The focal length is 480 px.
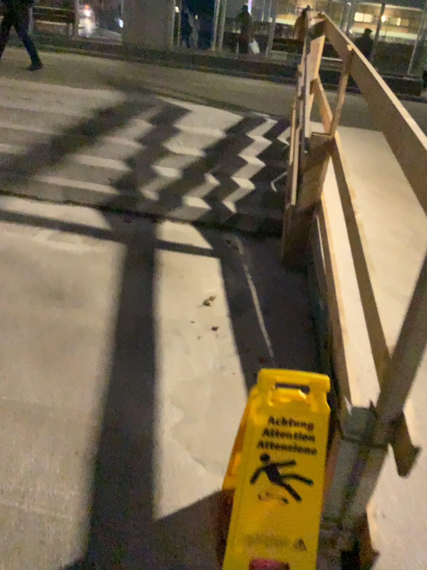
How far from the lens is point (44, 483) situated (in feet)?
5.40

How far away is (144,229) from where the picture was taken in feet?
13.4

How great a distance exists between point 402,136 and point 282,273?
2011 mm

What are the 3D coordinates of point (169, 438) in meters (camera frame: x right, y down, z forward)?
(-0.18, 0.64, 1.92)

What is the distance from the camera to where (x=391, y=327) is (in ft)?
8.08

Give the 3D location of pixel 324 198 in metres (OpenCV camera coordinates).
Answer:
(0.77, -0.55, 3.27)

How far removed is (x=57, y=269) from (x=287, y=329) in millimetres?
1574

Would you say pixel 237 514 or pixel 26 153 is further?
pixel 26 153

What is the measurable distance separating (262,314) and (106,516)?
5.46 ft

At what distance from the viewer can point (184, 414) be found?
6.76 ft

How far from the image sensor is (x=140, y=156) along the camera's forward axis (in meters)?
4.79

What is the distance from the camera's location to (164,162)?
185 inches

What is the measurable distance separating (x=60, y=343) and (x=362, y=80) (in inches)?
78.0

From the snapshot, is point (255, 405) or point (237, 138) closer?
point (255, 405)

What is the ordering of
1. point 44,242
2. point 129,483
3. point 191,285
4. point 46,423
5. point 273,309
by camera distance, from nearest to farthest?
1. point 129,483
2. point 46,423
3. point 273,309
4. point 191,285
5. point 44,242

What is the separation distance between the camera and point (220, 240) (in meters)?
4.05

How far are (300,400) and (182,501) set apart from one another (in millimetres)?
625

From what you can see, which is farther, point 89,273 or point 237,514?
point 89,273

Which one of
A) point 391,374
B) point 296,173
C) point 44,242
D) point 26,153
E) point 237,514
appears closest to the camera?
point 391,374

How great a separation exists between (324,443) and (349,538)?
0.34 m

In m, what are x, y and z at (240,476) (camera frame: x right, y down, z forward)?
(0.08, 0.55, 1.34)

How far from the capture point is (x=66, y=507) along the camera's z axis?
1565 millimetres

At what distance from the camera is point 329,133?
3.23 meters
